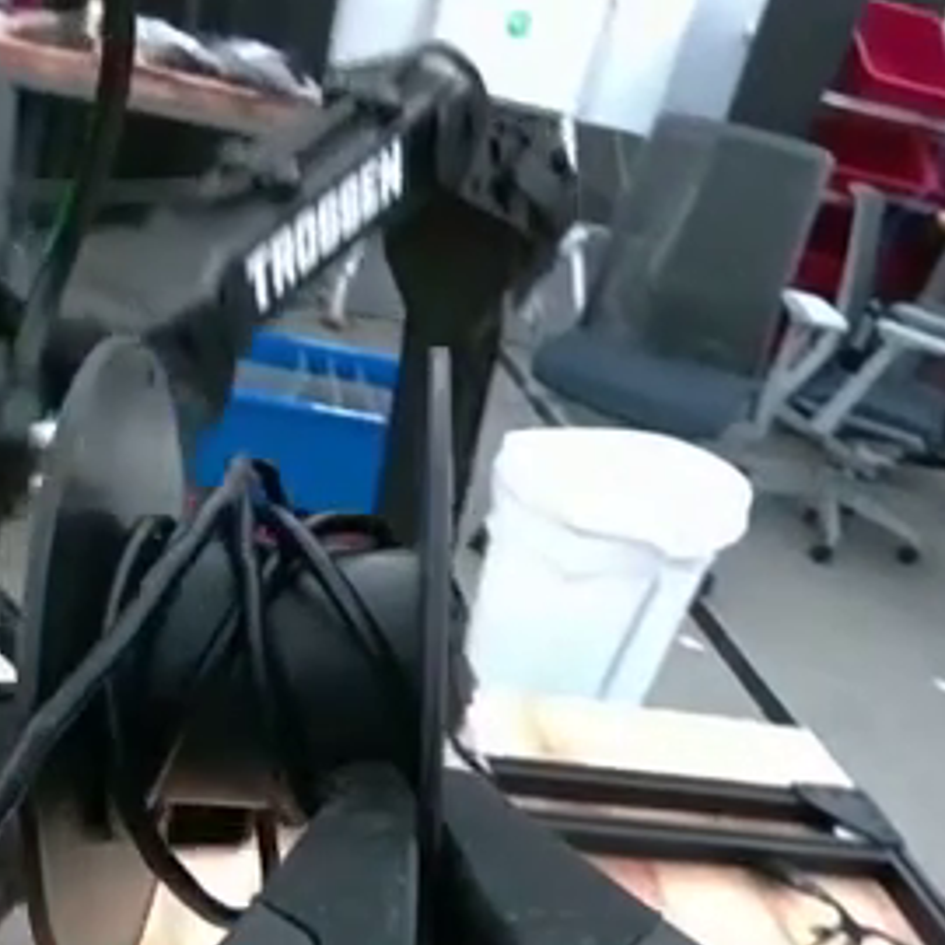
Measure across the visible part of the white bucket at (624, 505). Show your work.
Real size ~ 37.2 cm
Edges: (488, 548), (703, 581)
Size in the image = sqrt((703 - 488)**2 + (581 - 548)**2) = 218 px
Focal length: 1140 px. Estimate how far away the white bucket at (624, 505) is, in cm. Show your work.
Depth = focal length * real size / size in the image = 1140 * 37.2 / 218 = 194.5 cm
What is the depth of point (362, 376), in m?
2.310
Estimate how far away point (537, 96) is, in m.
4.628
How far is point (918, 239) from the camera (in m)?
3.810
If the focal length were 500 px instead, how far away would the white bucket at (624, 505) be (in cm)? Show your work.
Depth = focal length * real size / size in the image = 500 * 37.2 / 218 = 85.3 cm
